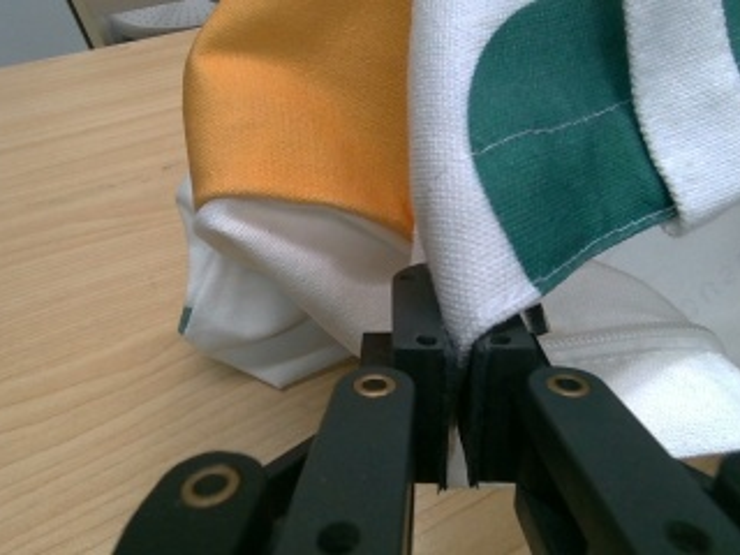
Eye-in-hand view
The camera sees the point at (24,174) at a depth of 32.0 centimetres.
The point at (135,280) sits 25.4 centimetres from the camera.
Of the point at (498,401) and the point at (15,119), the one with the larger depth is the point at (15,119).
